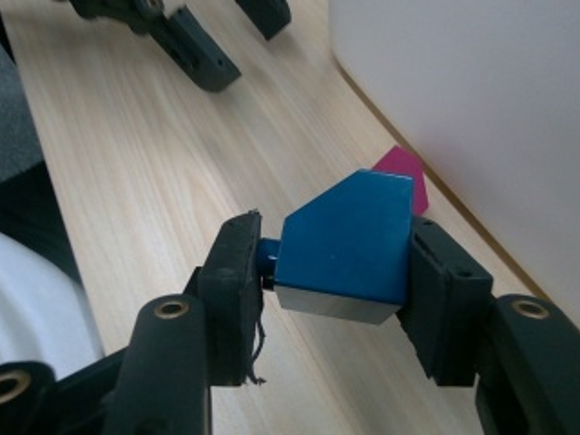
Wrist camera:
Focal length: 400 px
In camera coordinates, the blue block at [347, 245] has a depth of 8 cm.
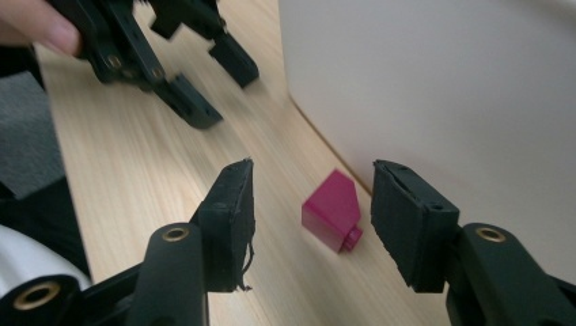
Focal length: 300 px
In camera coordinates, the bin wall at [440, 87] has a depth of 10 cm.
